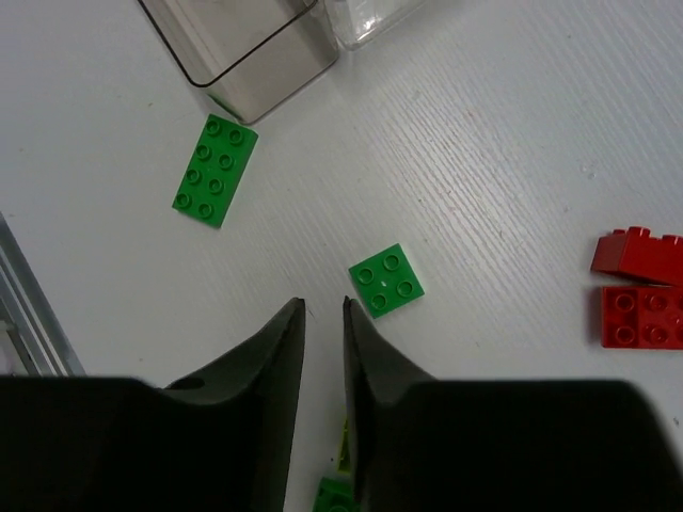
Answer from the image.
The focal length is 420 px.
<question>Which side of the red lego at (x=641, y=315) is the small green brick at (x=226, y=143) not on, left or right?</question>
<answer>right</answer>
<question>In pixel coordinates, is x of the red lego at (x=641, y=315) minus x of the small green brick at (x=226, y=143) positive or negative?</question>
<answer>positive</answer>
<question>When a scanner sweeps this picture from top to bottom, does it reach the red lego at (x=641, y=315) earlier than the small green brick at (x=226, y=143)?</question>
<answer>no</answer>
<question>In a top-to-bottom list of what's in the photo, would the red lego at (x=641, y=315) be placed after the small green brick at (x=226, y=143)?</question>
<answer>yes</answer>
